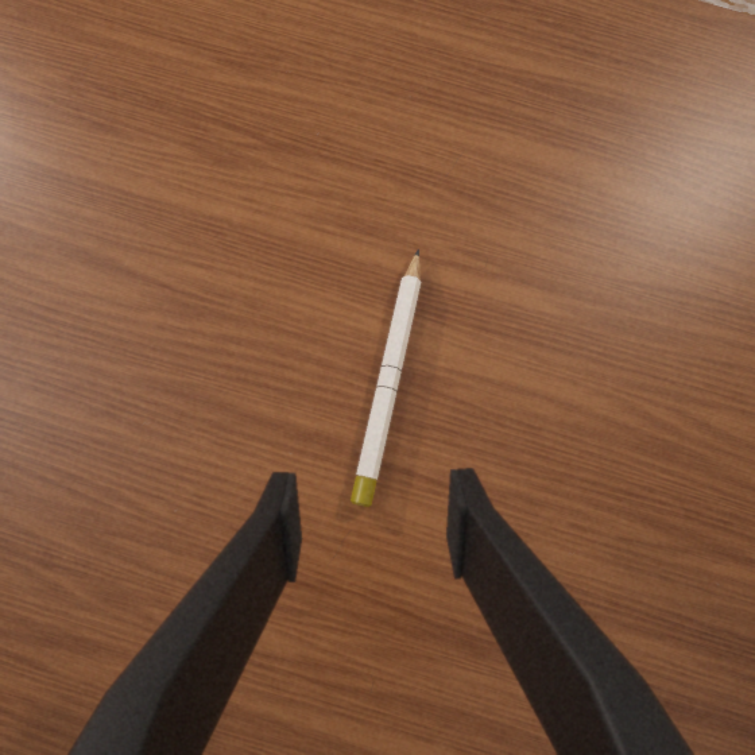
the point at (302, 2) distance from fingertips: 27.6 cm
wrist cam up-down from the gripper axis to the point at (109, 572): 7.0 cm down
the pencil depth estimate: 22.3 cm
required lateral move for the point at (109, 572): left
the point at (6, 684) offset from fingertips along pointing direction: 1.9 cm
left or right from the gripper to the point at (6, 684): left
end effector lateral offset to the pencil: 0.7 cm right
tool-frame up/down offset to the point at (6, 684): 10.1 cm down
